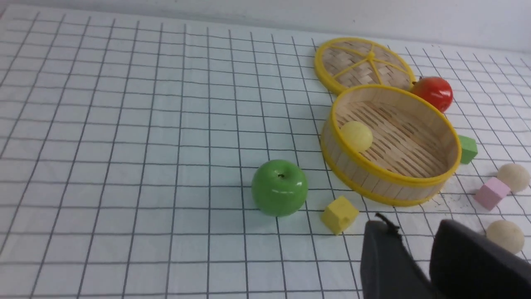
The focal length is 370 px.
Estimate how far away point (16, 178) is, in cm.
51.1
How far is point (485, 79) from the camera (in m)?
0.898
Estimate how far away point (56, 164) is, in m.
0.537
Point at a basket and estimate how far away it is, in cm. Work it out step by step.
Location: (373, 183)
Endpoints: (327, 119), (454, 173)
Span in the image = √((454 - 327)² + (173 - 119)²) = 138 px
Physical span ≈ 20.9 cm
Depth = focal length · physical span / span in the image = 370 · 20.9 / 138 = 56.0 cm
